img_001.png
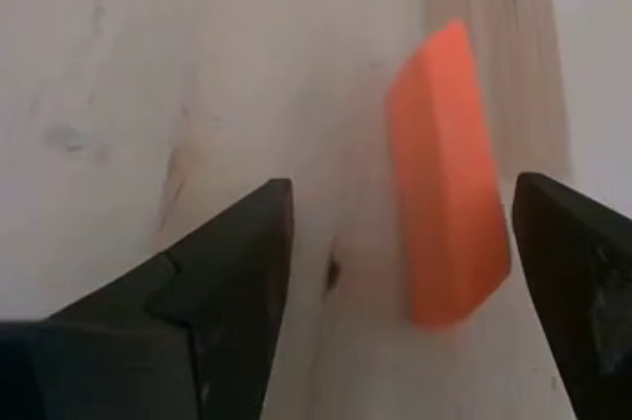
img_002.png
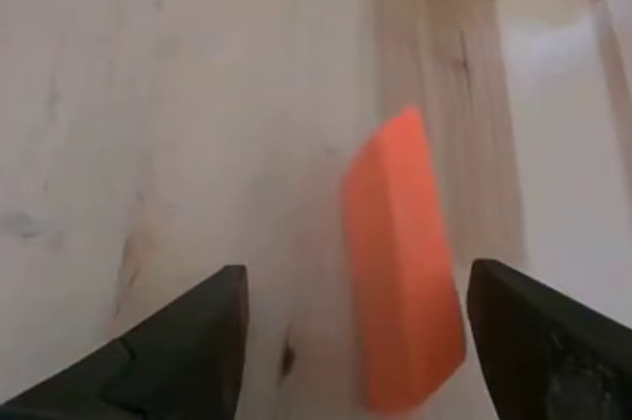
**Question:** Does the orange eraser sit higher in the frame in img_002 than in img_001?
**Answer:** no

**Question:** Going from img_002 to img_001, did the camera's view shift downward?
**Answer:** yes

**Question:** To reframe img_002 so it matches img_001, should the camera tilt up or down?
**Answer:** down

